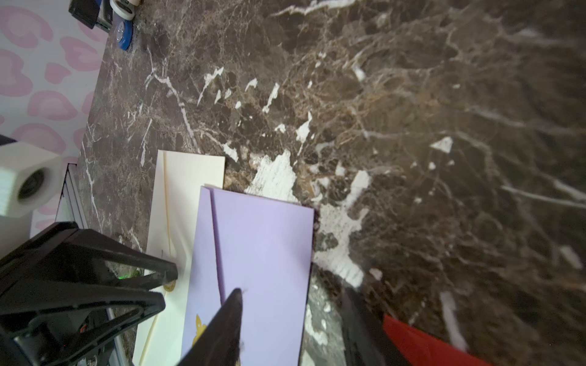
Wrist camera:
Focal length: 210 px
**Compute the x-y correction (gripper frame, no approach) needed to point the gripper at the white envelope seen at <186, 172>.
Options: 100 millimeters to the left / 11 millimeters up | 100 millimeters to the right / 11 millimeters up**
100 millimeters to the left / 11 millimeters up

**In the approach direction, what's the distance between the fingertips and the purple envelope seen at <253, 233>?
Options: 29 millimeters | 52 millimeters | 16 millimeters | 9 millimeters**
52 millimeters

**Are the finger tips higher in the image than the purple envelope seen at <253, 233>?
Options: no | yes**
no

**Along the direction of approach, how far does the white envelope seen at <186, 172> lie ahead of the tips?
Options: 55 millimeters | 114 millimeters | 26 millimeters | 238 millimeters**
114 millimeters

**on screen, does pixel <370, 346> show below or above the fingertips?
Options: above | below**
below

